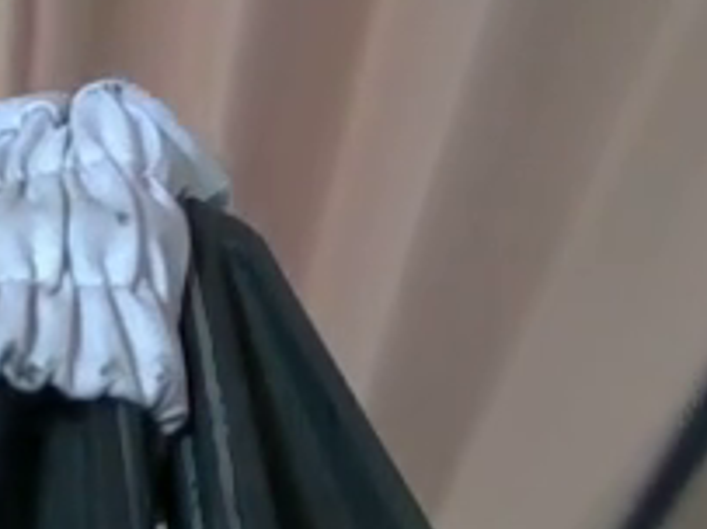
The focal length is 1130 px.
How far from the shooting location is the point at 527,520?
114.3cm

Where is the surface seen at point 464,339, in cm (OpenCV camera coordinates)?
(9.0, 6.6, 104.0)

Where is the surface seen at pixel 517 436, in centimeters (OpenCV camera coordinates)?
(13.8, 15.5, 108.2)

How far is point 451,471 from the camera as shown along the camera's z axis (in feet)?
3.723

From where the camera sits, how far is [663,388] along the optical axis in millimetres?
1001

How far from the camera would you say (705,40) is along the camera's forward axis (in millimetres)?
821

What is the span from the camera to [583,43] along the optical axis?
85.1 centimetres

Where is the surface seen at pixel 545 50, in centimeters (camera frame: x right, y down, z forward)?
(12.8, -15.0, 86.3)

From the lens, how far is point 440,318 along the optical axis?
40.88 inches

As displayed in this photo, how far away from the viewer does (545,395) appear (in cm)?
104.3

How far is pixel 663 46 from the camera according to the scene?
2.733 ft

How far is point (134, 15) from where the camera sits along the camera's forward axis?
3.100 ft
